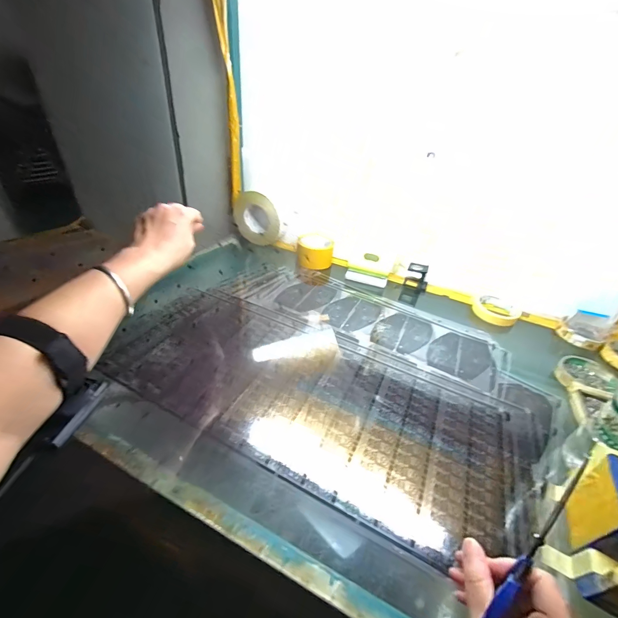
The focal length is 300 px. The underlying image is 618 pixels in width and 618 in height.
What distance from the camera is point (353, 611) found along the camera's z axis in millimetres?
270

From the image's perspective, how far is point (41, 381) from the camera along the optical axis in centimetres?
22.7

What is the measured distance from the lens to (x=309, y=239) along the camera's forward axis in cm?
77.9

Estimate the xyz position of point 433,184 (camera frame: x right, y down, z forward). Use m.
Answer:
(0.333, -0.331, 0.807)

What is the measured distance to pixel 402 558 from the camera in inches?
11.73

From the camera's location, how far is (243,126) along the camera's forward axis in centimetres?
76.8

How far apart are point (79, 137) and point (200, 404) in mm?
1486

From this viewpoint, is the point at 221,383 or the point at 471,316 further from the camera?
the point at 471,316

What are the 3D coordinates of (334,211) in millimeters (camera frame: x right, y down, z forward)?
(74, -292, 902)

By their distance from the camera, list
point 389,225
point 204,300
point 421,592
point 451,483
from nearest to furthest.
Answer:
point 421,592 < point 451,483 < point 204,300 < point 389,225

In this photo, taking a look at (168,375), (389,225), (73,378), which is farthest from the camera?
(389,225)

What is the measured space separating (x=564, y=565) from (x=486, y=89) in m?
0.874

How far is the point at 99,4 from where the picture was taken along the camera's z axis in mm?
918

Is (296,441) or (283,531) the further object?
(296,441)

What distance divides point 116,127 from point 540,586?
180.1 cm

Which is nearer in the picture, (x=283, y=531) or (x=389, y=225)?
(x=283, y=531)

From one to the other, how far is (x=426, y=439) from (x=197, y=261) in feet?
2.287

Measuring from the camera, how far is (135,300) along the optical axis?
326 mm

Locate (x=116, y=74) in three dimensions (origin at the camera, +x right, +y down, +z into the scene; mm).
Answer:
(-709, -867, 1115)

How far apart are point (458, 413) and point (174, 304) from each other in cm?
52.6

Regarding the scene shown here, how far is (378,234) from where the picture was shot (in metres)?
0.894

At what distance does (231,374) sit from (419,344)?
0.341 meters

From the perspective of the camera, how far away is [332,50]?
28.53 inches
